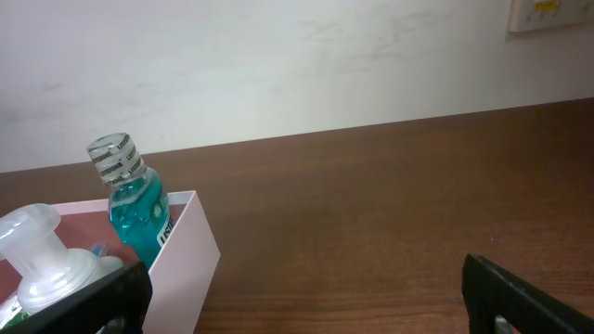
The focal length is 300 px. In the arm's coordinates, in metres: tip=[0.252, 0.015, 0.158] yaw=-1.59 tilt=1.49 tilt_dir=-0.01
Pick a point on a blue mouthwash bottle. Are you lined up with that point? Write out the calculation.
Blue mouthwash bottle: pixel (141, 221)
Going straight down, the gripper lands: below the image
Error right in the image ≈ -0.128 m
Error up in the image ≈ 0.115 m
Image right, in the arm's axes = (cos(yaw), sin(yaw)) = (cos(-1.59), sin(-1.59)) = (-0.019, -1.000)
Image up, in the arm's axes = (-sin(yaw), cos(yaw)) = (1.000, -0.019)
Move = error right × image right + error up × image up = -0.128 × (-0.019, -1.000) + 0.115 × (1.000, -0.019) = (0.117, 0.126) m
New position = tip + move = (0.252, 0.015) + (0.117, 0.126) = (0.369, 0.141) m
Length of the move = √(0.117² + 0.126²) = 0.172 m
Lined up (within 0.02 m)? 0.172 ≥ 0.02, so no
